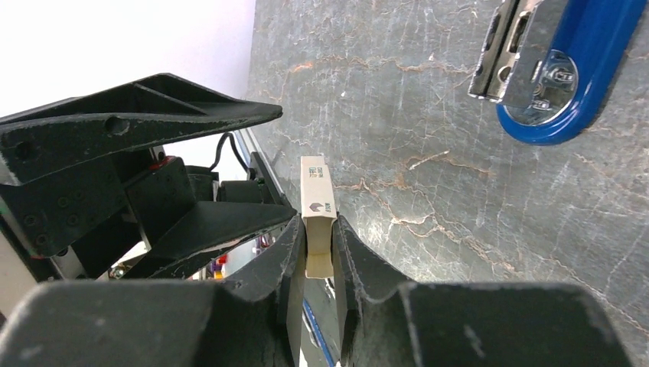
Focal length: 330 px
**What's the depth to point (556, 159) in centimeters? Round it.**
It's roughly 13 centimetres from the lens.

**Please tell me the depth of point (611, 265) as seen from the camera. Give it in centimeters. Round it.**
Around 11 centimetres.

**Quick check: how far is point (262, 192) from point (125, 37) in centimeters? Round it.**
It's about 39 centimetres.

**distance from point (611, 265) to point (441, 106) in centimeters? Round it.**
It's about 11 centimetres.

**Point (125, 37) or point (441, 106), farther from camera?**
Probably point (125, 37).

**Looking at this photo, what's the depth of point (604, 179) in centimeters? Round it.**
It's 11 centimetres away.

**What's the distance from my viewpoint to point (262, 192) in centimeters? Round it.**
It's roughly 46 centimetres from the lens.

